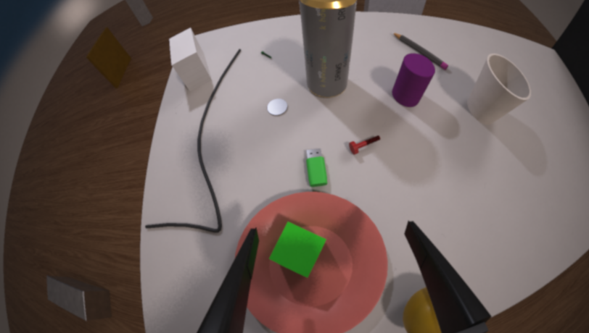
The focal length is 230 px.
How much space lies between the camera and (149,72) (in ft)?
5.68

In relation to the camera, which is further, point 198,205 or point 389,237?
point 198,205

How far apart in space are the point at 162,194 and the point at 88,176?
193.1cm

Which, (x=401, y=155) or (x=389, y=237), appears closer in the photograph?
(x=389, y=237)

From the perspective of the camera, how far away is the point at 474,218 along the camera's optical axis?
0.676 feet

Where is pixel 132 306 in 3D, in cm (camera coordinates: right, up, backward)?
(-101.5, -86.9, -101.1)

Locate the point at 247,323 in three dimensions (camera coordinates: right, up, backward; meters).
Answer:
(-0.048, -0.159, -0.194)

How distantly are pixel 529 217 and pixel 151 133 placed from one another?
186.9cm

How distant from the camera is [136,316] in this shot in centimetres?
98.6

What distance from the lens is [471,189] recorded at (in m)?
0.22

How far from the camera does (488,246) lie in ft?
0.63

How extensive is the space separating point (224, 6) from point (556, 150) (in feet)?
9.03

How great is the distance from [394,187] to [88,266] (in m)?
1.99

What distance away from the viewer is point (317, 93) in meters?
0.28

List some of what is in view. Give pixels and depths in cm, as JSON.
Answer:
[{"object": "ball", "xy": [421, 318], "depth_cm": 14.1}, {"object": "cube", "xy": [297, 249], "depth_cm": 18.0}, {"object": "cylinder", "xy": [413, 79], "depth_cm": 22.2}, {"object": "bolt", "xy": [362, 144], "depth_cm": 24.3}, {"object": "plug", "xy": [316, 168], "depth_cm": 23.7}, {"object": "plate", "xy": [333, 276], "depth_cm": 20.2}]

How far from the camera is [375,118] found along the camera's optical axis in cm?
26.5

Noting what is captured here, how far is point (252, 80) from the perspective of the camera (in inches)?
12.03

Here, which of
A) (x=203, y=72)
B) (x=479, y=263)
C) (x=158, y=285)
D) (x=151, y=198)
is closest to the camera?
(x=479, y=263)
